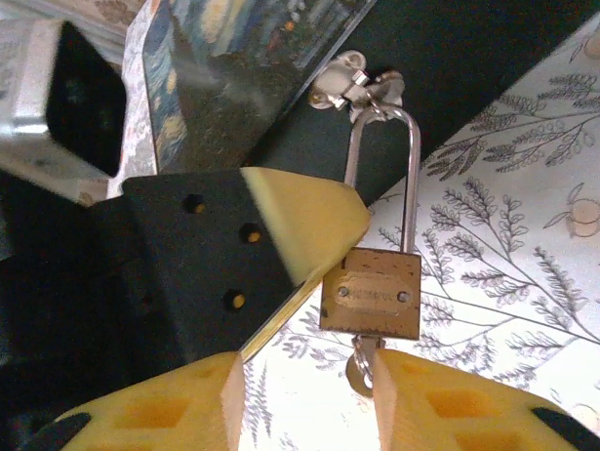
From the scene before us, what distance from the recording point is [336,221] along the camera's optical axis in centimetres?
10.9

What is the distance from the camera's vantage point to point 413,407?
65 millimetres

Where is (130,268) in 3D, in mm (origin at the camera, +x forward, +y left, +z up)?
(103, 46, -12)

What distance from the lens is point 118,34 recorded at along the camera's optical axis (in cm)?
71.7

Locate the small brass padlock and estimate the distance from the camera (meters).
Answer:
[371, 295], 0.112 meters

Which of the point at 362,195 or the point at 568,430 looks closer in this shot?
the point at 568,430

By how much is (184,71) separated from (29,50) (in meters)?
0.093

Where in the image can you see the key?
[359,366]

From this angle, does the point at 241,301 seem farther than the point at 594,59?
No

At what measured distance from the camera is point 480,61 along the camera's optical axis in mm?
141

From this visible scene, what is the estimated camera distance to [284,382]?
0.796 ft

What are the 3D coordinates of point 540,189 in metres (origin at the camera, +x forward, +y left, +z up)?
(0.143, -0.092, 0.014)

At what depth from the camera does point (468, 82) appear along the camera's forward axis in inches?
5.83

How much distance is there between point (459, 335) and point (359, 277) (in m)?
0.076

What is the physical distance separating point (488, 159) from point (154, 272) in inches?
5.44

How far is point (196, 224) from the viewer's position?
0.100m

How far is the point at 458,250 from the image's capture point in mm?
165

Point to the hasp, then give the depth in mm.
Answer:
(364, 84), 129 mm

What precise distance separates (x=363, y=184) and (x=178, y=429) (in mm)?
147

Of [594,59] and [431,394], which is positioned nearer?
[431,394]
